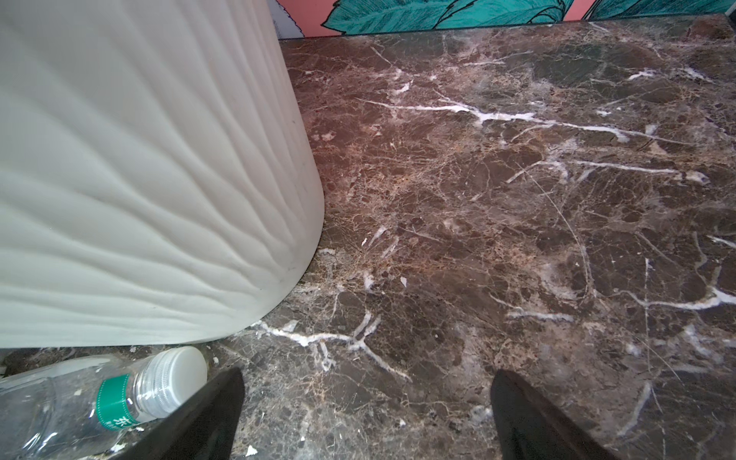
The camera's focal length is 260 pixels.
How far are the fingers' ends from the round cream-white ribbed plastic bin at (162, 202)?

~9.4cm

